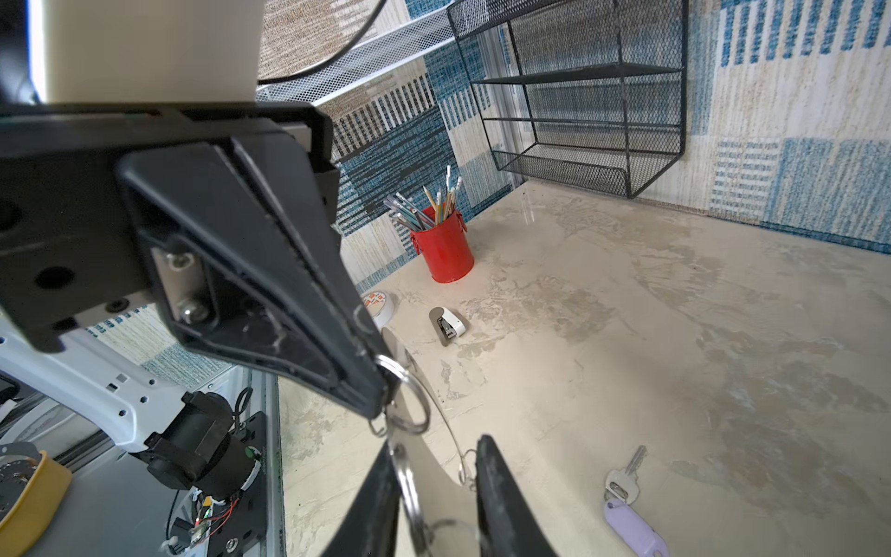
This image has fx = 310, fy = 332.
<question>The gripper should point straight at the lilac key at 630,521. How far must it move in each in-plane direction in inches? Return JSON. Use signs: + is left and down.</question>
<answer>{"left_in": -6.3, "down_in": 8.0}</answer>
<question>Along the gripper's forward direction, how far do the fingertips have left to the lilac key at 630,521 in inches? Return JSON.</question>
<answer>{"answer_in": 3.5}</answer>
